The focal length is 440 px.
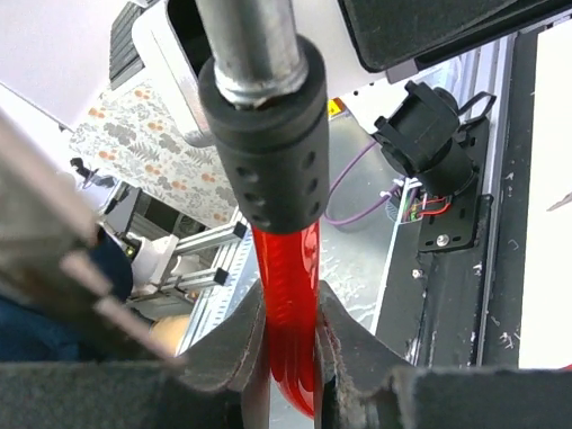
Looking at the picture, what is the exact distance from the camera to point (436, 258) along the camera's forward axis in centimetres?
50.8

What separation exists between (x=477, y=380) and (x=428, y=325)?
46.5 cm

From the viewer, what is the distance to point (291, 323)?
10.7cm

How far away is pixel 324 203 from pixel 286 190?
11 mm

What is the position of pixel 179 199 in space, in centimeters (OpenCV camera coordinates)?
(-52.1, -7.0, 218.4)

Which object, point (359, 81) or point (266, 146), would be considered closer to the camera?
point (266, 146)

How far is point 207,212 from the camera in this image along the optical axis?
88.43 inches

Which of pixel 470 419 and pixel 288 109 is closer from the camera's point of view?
pixel 470 419

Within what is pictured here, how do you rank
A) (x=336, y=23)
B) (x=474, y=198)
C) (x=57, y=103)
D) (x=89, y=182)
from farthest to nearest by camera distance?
(x=89, y=182), (x=57, y=103), (x=474, y=198), (x=336, y=23)

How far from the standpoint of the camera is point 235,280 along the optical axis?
808 millimetres

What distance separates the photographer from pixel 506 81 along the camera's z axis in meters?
0.598

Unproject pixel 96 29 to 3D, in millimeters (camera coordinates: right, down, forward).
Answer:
(-901, -876, 2145)

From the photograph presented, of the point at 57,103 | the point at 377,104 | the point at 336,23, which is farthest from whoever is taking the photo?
the point at 57,103

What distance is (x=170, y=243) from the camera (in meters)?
1.050

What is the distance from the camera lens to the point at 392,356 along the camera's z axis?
0.083m

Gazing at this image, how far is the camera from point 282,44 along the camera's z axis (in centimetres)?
6.2

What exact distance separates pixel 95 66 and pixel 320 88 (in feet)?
7.684

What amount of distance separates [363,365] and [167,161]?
2.216 metres

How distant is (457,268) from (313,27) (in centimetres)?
41.0

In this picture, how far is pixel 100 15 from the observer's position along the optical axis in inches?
85.24

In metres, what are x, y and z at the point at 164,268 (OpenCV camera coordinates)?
(-0.277, 0.125, 1.013)

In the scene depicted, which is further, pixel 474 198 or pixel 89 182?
pixel 89 182

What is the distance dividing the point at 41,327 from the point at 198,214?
1275mm
